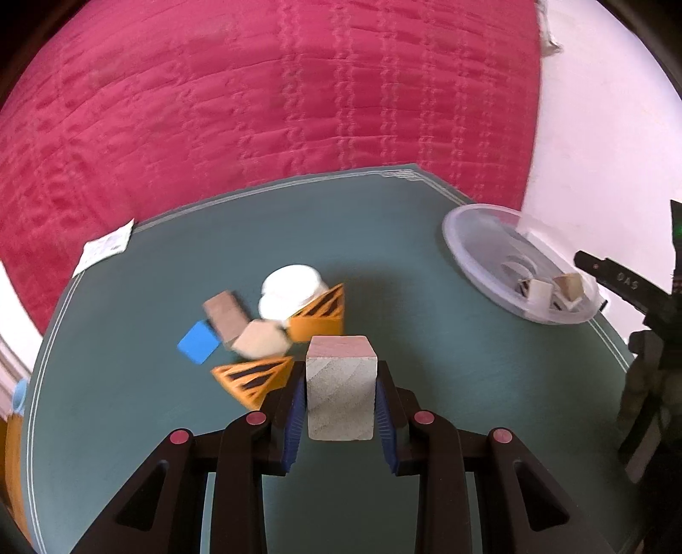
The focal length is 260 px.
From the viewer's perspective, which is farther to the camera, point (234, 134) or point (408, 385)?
point (234, 134)

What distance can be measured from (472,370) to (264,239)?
0.934 ft

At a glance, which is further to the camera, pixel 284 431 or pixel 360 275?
pixel 360 275

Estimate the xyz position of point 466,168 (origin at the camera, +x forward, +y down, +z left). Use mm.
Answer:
(587, -351, -331)

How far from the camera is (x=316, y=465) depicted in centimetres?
14.5

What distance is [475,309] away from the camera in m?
0.235

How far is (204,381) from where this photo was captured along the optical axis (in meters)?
0.186

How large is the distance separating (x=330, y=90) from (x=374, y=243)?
0.347 metres

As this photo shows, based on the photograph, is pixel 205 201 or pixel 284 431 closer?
pixel 284 431

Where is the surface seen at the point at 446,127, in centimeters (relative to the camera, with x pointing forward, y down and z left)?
(50.2, -41.6, -25.2)

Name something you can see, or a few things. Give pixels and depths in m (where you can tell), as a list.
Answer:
- blue tile (198, 341): 0.199 m
- wooden cube (341, 386): 0.107 m
- clear plastic bowl (469, 238)
- green tabletop (383, 238): 0.322 m

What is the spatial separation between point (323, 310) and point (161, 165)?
1.501 feet

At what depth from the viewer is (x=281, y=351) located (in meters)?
0.201

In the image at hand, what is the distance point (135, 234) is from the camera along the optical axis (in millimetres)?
375

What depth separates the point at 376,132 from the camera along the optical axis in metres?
0.478

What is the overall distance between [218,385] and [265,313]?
0.078 meters

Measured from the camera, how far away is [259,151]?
0.431 m

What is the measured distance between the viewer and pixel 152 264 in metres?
0.303
